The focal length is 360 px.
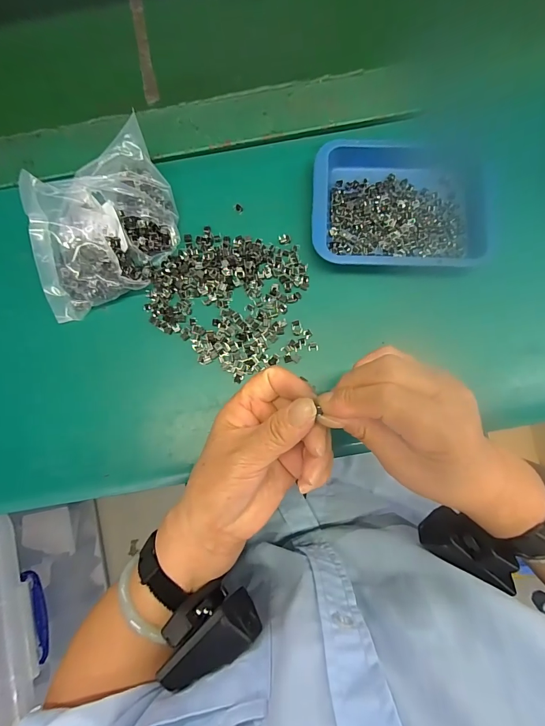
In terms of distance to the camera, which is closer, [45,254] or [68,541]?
[45,254]

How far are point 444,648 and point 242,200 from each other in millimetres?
369

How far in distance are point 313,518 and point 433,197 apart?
33.5 cm

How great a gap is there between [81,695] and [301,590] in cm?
17.3

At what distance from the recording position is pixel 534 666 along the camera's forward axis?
0.603 feet

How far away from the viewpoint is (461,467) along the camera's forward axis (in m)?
0.186

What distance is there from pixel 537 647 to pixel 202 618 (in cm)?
18.8

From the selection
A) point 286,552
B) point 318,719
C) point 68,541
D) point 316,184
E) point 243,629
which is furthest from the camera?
point 68,541

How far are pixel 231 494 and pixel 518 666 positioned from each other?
6.85 inches

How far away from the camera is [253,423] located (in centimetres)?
23.4

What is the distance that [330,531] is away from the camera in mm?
333

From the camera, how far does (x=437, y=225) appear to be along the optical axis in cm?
32.5

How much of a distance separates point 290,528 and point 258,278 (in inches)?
9.88

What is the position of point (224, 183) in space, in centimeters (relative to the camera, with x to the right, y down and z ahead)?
(-4.6, -17.3, 34.5)

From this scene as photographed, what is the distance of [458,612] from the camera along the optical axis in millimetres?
220

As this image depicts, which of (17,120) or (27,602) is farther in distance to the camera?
(17,120)

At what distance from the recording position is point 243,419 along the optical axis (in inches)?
9.19

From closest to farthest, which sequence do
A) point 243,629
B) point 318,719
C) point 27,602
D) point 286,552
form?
point 318,719
point 243,629
point 286,552
point 27,602

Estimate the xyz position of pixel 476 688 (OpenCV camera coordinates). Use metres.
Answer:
(0.103, 0.164, 0.181)

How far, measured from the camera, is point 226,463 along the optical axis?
218mm

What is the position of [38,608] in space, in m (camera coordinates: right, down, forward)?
(-0.444, 0.466, 0.679)

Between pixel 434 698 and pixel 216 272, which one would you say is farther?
pixel 216 272

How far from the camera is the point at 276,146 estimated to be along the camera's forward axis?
1.165ft
